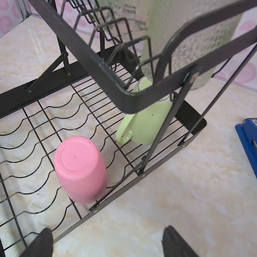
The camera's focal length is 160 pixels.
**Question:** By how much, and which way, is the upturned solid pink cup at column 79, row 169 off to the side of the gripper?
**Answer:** 32 mm to the left to line up with the upturned solid pink cup at column 79, row 169.

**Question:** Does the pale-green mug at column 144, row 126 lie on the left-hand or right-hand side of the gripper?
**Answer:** Right, no doubt.

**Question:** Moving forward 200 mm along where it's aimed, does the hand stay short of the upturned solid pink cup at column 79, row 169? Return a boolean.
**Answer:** False

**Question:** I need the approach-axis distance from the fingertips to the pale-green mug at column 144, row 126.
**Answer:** 206 mm.

